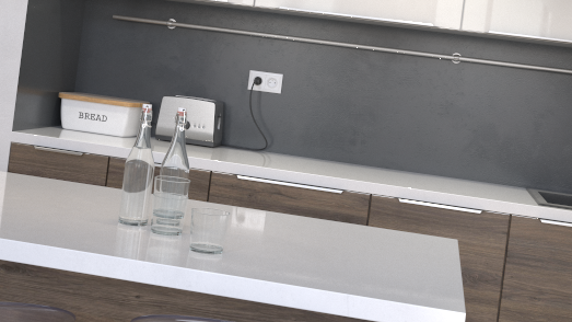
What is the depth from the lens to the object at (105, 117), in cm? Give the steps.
Edge pixels: (60, 109), (140, 120)
Actual size parallel to the image plane ≈ 34.6 cm
Size in pixels = √((140 - 60)² + (120 - 109)²) = 81 px
Focal length ≈ 970 px
Distance from the camera = focal length × actual size / size in pixels = 970 × 34.6 / 81 = 414.3 cm
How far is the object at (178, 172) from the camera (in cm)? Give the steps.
Edge pixels: (180, 108), (219, 254)
Actual size parallel to the image plane ≈ 32.0 cm
Size in pixels = √((219 - 180)² + (254 - 108)²) = 151 px
Distance from the camera = focal length × actual size / size in pixels = 970 × 32.0 / 151 = 205.6 cm
